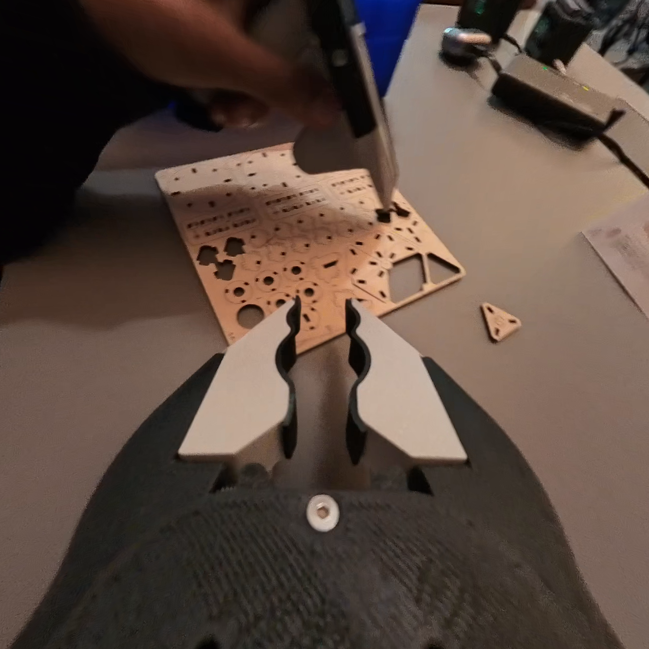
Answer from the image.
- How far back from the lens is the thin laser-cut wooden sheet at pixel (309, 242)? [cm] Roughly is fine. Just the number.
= 21
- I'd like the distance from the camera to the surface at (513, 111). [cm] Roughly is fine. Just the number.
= 33
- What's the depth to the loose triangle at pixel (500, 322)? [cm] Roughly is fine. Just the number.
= 20
